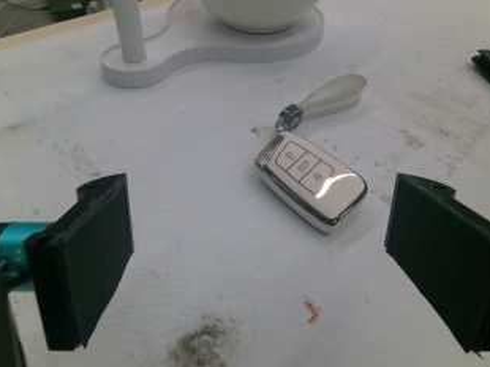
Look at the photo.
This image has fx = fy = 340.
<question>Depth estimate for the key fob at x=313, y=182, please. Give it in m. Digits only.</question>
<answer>0.197</answer>
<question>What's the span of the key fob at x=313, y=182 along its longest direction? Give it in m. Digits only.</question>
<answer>0.064</answer>
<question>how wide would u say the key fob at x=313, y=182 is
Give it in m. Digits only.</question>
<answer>0.039</answer>
